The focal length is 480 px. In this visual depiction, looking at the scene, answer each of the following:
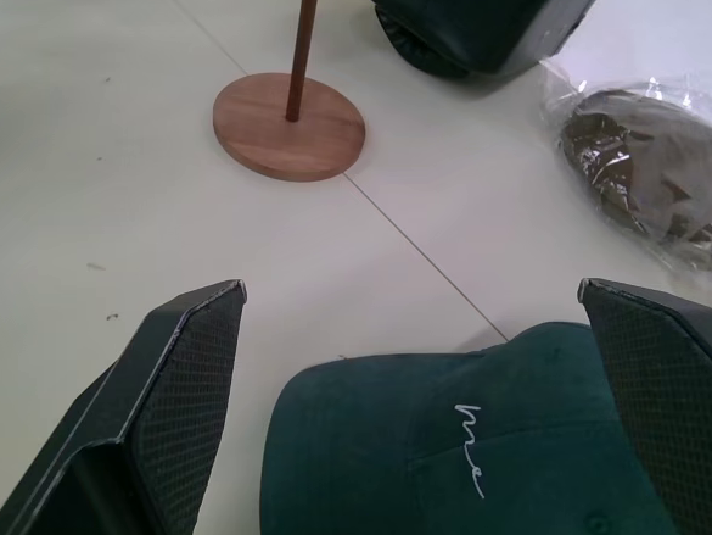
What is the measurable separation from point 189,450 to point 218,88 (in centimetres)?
45.9

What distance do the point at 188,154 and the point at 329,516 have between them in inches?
11.98

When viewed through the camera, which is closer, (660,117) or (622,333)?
(622,333)

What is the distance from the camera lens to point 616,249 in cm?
47.9

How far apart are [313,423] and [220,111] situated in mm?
298

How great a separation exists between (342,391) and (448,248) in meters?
0.183

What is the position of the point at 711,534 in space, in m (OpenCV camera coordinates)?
(0.050, 0.037, 0.069)

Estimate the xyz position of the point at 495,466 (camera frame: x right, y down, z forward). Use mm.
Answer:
(66, 94, 230)

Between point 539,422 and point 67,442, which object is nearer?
point 67,442

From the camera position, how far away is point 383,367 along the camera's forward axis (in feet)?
1.005

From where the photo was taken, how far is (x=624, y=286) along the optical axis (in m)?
0.093

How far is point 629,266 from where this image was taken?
469 millimetres

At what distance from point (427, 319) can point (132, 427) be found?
324mm

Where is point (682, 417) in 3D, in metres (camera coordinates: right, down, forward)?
(0.048, 0.022, 0.072)

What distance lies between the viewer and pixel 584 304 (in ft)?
0.335

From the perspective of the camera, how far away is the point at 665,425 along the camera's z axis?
76 millimetres

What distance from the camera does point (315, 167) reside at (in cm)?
42.2

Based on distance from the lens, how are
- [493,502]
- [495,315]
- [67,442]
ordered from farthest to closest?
[495,315] → [493,502] → [67,442]

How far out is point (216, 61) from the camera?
0.491 meters

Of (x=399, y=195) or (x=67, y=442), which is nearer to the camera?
(x=67, y=442)

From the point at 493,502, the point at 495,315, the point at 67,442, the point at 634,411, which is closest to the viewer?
the point at 67,442

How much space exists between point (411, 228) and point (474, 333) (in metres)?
0.106

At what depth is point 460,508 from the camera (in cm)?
23.2
